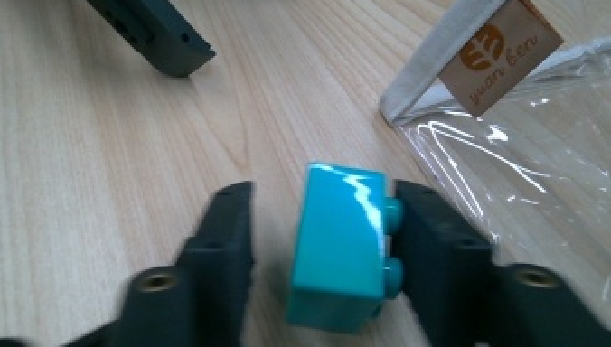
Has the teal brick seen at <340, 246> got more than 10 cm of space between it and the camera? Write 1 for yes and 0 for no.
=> 0
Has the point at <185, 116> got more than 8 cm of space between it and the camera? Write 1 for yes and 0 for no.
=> 1
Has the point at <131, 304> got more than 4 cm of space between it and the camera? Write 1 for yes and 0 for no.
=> 1
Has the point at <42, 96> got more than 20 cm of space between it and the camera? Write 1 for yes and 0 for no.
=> 0
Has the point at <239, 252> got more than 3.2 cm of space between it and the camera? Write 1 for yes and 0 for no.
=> 1
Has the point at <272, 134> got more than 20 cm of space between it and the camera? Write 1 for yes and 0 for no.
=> 0
